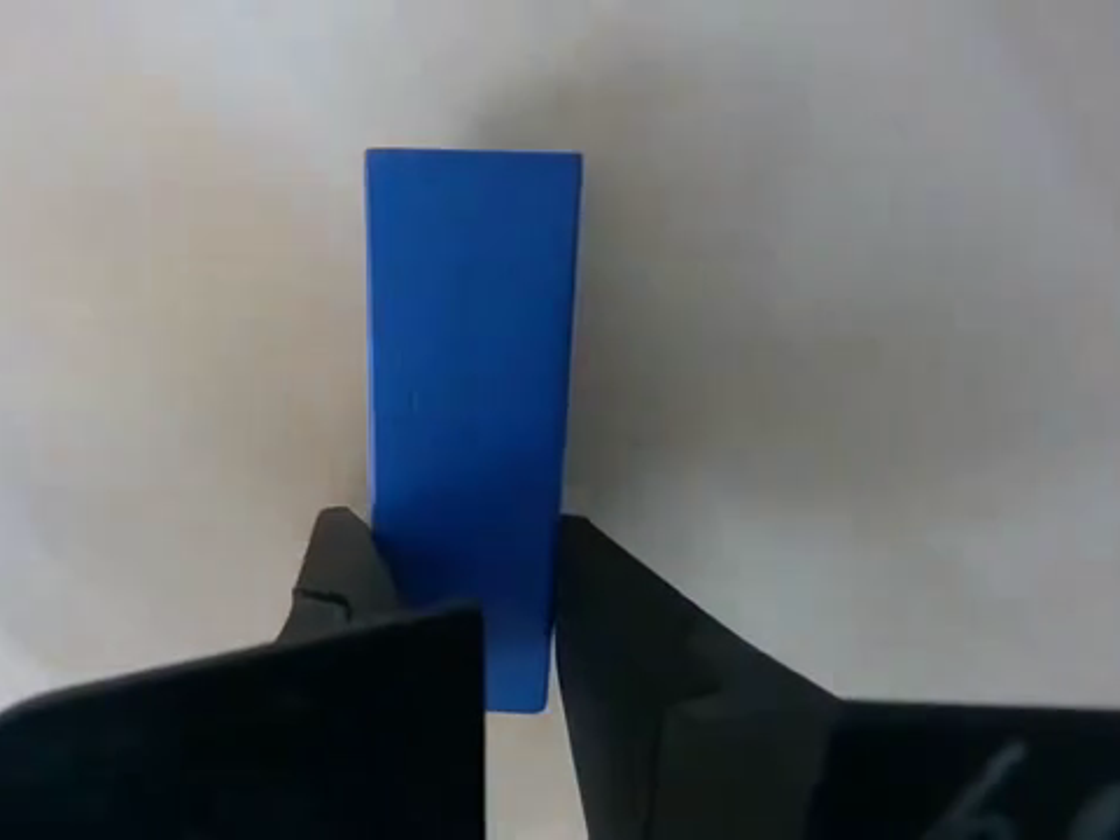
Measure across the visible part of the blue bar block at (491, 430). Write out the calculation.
Actual span ~ 2.2 cm
Opposite edges: (372, 430), (565, 430)
Apparent span = 565 - 372 = 193 px
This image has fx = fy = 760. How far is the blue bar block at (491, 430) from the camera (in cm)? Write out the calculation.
Depth = focal length * actual span / apparent span = 760 * 2.2 / 193 = 8.7 cm
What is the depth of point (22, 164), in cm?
10.3
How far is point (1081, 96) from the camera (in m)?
0.10
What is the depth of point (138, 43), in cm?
9.8
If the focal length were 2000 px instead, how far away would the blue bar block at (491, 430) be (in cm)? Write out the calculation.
Depth = focal length * actual span / apparent span = 2000 * 2.2 / 193 = 22.8 cm
